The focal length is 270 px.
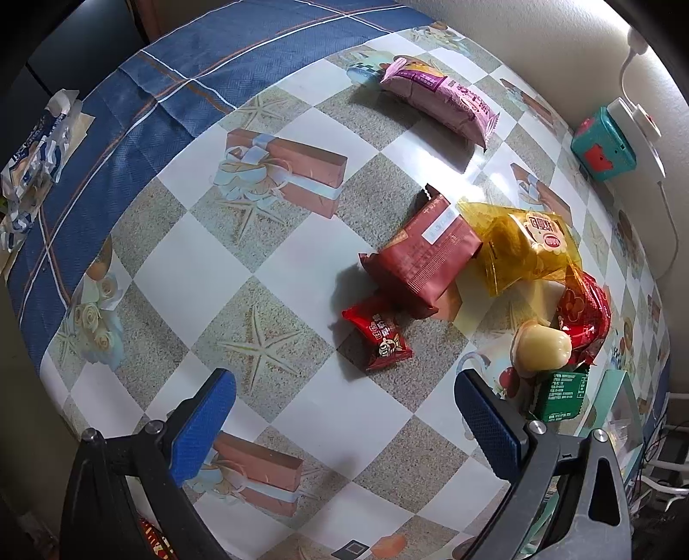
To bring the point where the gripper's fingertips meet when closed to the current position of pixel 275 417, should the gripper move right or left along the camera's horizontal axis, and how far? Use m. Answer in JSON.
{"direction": "left", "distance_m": 0.040}

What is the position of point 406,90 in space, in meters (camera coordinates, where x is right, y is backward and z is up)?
(0.049, -0.156, 0.160)

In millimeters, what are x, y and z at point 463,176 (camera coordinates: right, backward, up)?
(93, -176, 93)

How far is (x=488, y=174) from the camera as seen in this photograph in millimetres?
180

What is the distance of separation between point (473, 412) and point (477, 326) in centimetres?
8.8

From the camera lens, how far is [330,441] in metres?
0.14

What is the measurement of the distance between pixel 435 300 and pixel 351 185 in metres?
0.09

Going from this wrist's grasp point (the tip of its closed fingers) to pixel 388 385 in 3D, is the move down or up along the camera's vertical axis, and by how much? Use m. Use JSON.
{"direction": "down", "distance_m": 0.019}

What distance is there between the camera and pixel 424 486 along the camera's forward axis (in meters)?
0.15

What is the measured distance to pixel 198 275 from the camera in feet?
0.47

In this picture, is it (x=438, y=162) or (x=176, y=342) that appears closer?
(x=176, y=342)

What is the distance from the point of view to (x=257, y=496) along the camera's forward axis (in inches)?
5.14

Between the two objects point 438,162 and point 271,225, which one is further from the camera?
point 438,162

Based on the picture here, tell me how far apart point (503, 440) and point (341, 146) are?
189 millimetres

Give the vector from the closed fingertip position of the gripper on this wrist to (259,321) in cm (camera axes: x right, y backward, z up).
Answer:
(-4.8, -1.6, 2.0)

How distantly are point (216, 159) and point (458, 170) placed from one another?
0.591ft

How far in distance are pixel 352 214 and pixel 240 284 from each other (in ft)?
0.26

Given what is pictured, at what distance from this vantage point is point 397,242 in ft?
0.45

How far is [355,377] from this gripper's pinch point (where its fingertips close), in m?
0.02

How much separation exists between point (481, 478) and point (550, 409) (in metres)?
0.08

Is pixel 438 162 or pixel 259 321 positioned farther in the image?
pixel 438 162

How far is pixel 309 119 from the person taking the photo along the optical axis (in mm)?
164

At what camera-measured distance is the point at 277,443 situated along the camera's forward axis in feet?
0.46

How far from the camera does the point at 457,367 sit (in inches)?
6.25

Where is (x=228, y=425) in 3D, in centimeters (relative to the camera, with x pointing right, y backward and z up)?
(-7.0, -13.6, -7.9)
